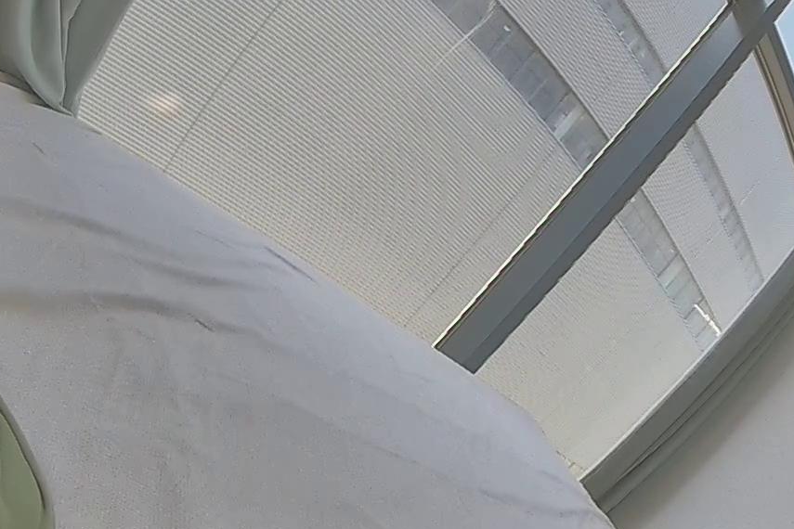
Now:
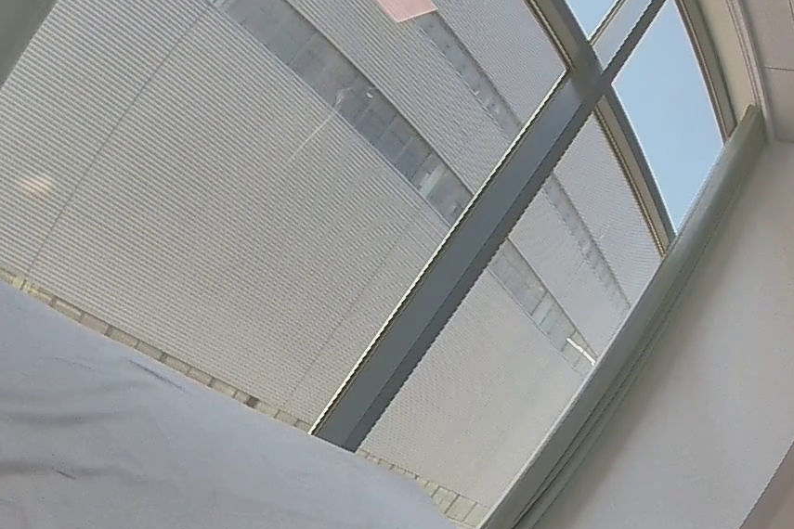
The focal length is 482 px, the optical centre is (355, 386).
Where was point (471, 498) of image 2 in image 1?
[579, 446]
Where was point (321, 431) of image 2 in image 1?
[442, 348]
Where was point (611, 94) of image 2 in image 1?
[774, 33]
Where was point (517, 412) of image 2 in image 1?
[643, 360]
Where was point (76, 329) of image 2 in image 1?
[213, 212]
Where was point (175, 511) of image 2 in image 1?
[306, 380]
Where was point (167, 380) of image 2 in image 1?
[299, 271]
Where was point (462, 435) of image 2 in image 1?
[584, 375]
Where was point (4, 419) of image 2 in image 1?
[145, 267]
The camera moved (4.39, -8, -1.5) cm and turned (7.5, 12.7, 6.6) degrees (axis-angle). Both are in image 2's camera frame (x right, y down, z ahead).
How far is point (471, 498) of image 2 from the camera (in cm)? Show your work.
Match in image 1: (579, 446)
Lens distortion: too large to triangulate
Estimated depth ≈ 210.2 cm
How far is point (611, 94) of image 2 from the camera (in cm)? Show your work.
Match in image 1: (774, 33)
Lens distortion: too large to triangulate
Estimated depth ≈ 154.8 cm
